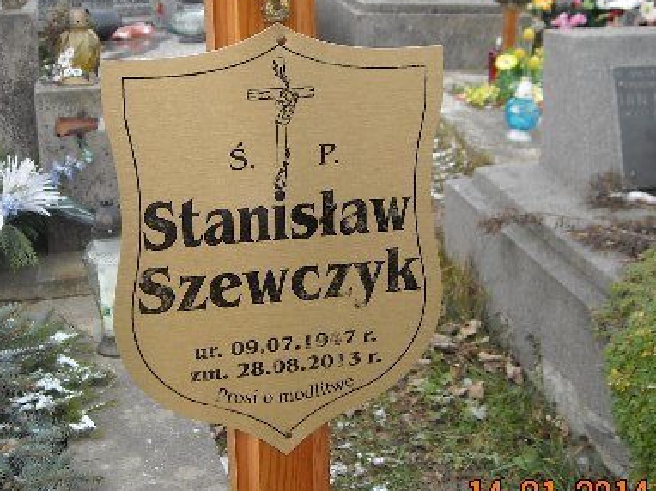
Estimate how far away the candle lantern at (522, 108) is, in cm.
484.1
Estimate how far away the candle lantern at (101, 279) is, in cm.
224.6
